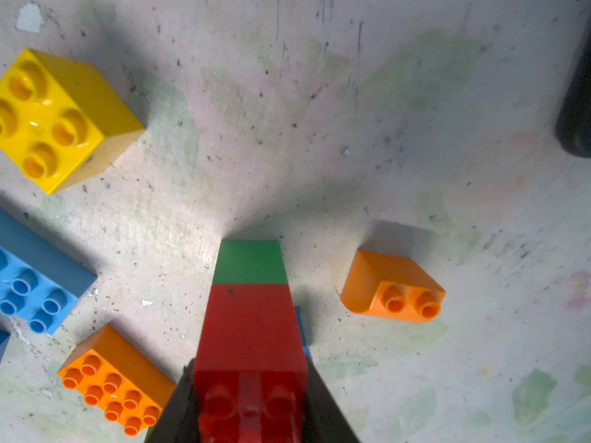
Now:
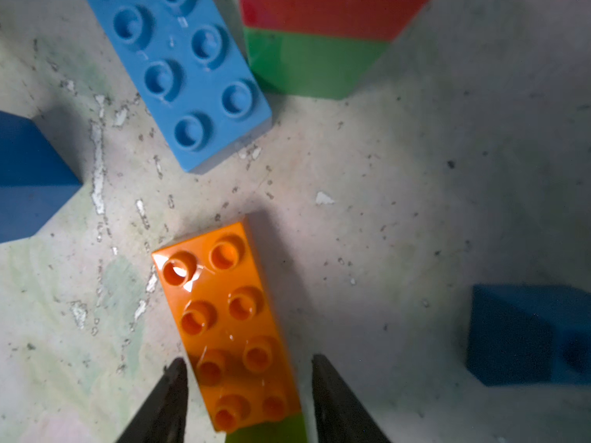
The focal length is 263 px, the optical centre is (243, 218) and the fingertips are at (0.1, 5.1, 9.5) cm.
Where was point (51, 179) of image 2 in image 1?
out of view
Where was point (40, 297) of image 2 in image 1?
[21, 391]
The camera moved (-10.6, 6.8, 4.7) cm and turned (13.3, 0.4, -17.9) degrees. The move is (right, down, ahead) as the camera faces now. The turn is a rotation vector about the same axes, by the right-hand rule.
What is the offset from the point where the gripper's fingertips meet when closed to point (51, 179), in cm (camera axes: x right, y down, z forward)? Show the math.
Match in image 1: out of view, so can't triangulate
Depth by eye ≈ 9.0 cm
Right of the camera = (x − centre x) × depth ÷ focal length = (51 − 243) × 9.0 ÷ 263 = -6.6 cm
Down from the camera = (y − centre y) × depth ÷ focal length = (179 − 218) × 9.0 ÷ 263 = -1.3 cm
Offset = (right, down, depth) − fingertips = (-6.6, -1.3, 9.0) − (0.1, 5.1, 9.5) = (-6.7, -6.4, -0.5) cm
Would the fingertips close on that exact spot? no
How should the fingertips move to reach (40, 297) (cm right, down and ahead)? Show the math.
Match in image 1: (21, 391)
Lens distortion: small
With the camera's turn undone = (21, 391) rotated by (-13.3, -0.4, 17.9) degrees = (-81, 397)
Parallax in x = -81 − 40 = -121 px
Pixels from centre = -81 − 243 = -324 px
Depth = (focal length × move right − pixels from centre × move ahead) ÷ parallax = (263 × (-10.6) − (-324) × 4.7) ÷ (-121) = (-2787.8 − (-1522.8)) ÷ (-121) = -1265 ÷ (-121) = 10.5 cm
Right of the camera ≈ -8.1 cm
Down from the camera ≈ 3.0 cm
Offset = (right, down, depth) − fingertips = (-8.1, 3.0, 10.5) − (0.1, 5.1, 9.5) = (-8.2, -2.1, 1.0) cm
Would the fingertips close on that exact spot? no
